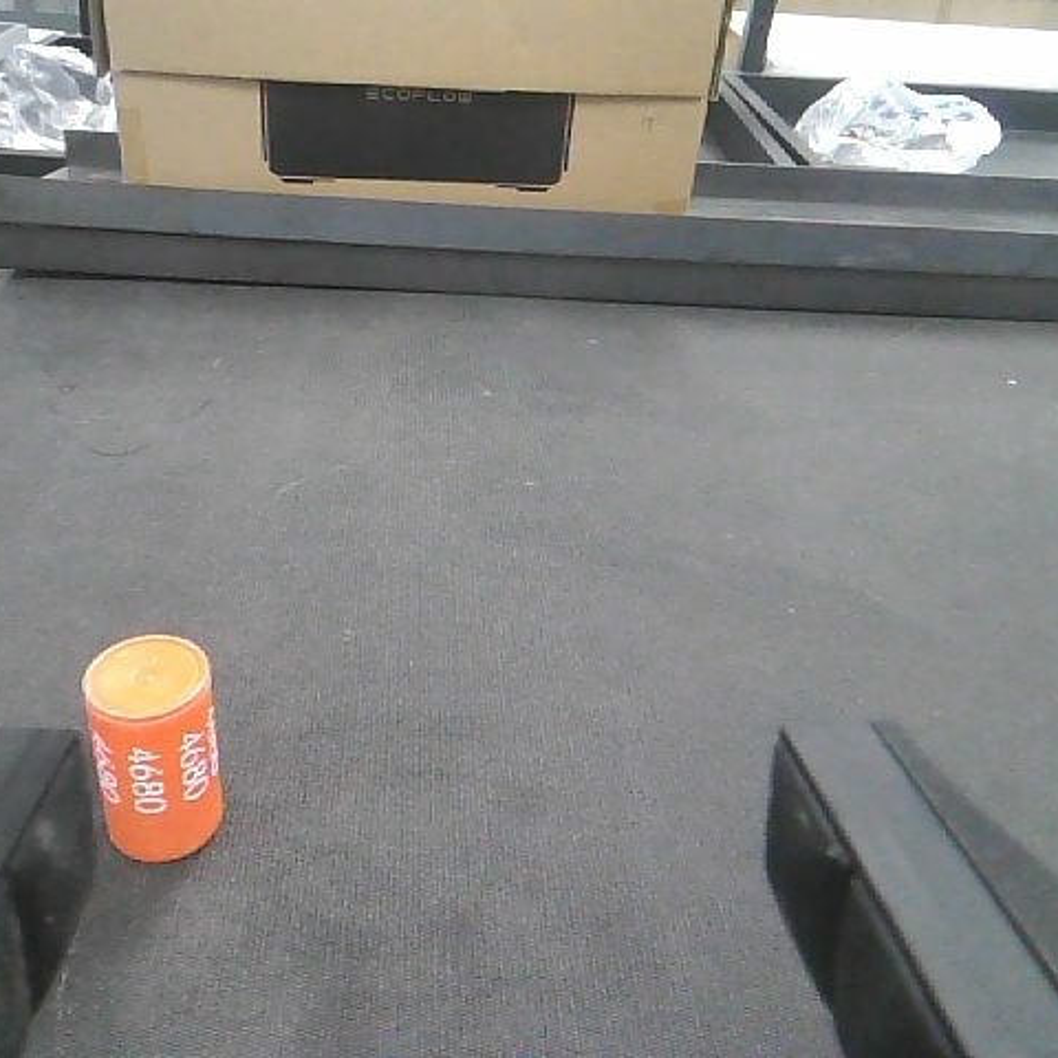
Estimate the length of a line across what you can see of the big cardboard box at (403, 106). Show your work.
Real span ~ 44.9 cm
Opposite edges: (120, 106), (704, 106)
Span in pixels = 704 - 120 = 584 px
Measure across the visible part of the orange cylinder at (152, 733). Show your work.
Real span ~ 8.5 cm
Opposite edges: (143, 638), (165, 859)
Span in pixels = sqrt((165 - 143)**2 + (859 - 638)**2) = 222 px
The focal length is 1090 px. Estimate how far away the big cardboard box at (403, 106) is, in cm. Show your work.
Depth = focal length * real span / span in pixels = 1090 * 44.9 / 584 = 83.8 cm
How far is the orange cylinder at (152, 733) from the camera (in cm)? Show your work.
Depth = focal length * real span / span in pixels = 1090 * 8.5 / 222 = 41.7 cm
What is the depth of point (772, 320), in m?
0.877
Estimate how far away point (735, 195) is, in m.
1.063
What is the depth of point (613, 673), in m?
0.522
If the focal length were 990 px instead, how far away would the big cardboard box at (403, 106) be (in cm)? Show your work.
Depth = focal length * real span / span in pixels = 990 * 44.9 / 584 = 76.1 cm
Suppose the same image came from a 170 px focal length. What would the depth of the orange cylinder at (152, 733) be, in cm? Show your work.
Depth = focal length * real span / span in pixels = 170 * 8.5 / 222 = 6.5 cm
